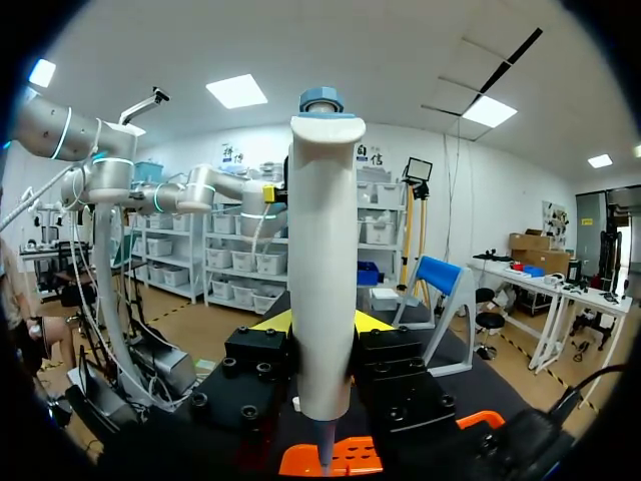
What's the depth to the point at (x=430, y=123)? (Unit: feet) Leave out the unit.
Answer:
8
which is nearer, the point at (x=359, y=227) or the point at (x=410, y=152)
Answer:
point at (x=359, y=227)
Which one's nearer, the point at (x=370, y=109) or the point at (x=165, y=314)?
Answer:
point at (x=165, y=314)
